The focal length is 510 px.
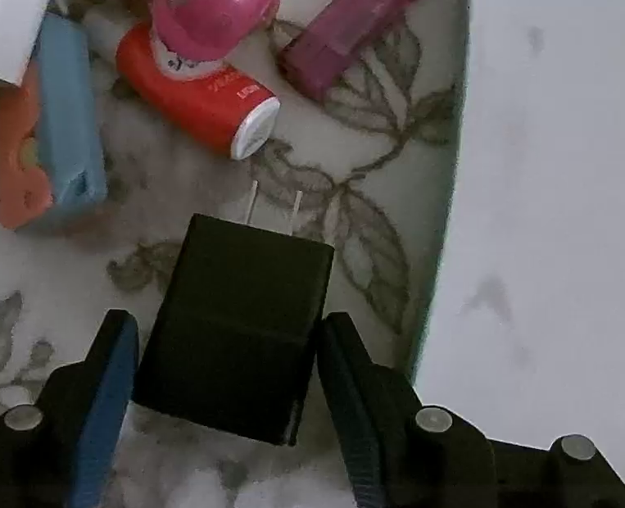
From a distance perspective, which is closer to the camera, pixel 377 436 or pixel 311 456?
pixel 377 436

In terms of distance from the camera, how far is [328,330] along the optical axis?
11.2cm

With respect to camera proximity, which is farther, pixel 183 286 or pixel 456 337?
pixel 456 337

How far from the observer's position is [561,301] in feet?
0.501

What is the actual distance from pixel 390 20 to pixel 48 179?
0.410 feet

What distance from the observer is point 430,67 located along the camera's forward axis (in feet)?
0.539

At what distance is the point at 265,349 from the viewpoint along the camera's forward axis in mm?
109

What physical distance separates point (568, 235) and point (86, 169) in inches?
6.00

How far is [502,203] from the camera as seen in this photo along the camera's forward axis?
0.512 feet

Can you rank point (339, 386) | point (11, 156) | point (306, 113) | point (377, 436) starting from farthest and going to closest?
point (306, 113)
point (11, 156)
point (339, 386)
point (377, 436)

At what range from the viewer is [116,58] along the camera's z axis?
5.69 inches

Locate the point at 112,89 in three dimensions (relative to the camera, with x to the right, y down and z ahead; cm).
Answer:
(-6.8, -5.6, 15.6)

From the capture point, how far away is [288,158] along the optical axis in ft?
0.514

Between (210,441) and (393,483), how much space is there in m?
0.083

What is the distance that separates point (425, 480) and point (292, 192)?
0.332 ft

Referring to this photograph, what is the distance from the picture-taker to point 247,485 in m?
0.140

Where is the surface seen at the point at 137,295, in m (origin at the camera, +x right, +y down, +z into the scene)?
(-0.053, 0.013, 0.147)

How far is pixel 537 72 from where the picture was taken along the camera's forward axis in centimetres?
16.3

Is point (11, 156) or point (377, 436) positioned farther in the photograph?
point (11, 156)

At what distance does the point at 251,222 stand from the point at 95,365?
0.245ft

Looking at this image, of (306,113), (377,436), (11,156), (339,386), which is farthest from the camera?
(306,113)

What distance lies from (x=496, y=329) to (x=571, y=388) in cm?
3.7

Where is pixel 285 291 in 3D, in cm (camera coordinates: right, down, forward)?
(-0.6, 0.8, 11.5)
